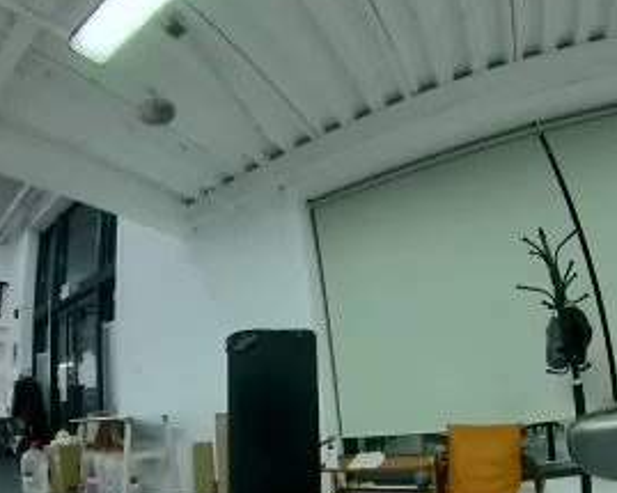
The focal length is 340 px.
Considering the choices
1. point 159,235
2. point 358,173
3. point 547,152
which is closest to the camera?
point 547,152

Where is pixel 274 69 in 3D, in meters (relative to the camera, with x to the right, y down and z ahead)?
(-0.188, -1.081, 2.098)

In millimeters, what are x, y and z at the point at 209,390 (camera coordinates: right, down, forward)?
(-817, 1182, 2615)

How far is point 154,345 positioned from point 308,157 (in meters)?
2.24

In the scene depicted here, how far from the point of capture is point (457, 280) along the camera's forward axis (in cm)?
224.1

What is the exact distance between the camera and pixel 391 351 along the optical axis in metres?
2.28

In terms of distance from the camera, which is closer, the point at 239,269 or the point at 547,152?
the point at 547,152

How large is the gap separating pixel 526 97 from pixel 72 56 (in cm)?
265.7

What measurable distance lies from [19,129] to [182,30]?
1280mm

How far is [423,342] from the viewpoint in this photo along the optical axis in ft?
7.22

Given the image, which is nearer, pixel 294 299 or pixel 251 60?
pixel 251 60

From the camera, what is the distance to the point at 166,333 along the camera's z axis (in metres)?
3.05

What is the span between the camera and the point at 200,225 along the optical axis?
126.93 inches

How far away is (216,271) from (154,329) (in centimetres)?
94.8

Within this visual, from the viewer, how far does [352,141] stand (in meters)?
2.56

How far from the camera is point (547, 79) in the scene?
2.05 metres

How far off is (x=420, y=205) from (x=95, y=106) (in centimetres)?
227.5

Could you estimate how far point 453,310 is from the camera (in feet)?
7.18

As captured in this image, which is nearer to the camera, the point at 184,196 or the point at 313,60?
the point at 313,60

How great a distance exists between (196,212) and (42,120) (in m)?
1.52

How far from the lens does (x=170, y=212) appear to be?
3058 mm

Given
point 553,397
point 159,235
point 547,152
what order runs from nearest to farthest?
point 553,397, point 547,152, point 159,235

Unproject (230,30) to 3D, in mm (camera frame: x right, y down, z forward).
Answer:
(-384, -1178, 1791)
